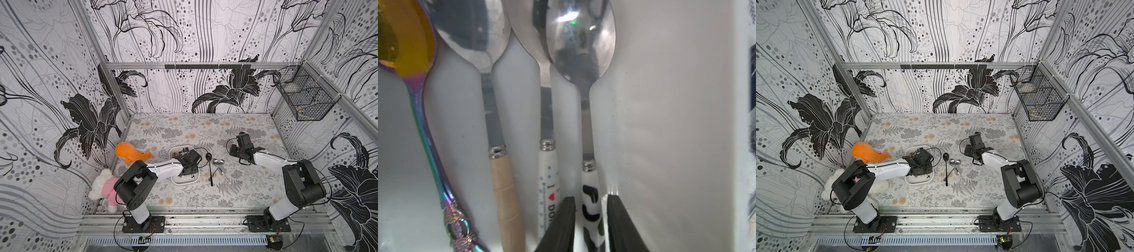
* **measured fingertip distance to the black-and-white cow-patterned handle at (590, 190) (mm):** 10
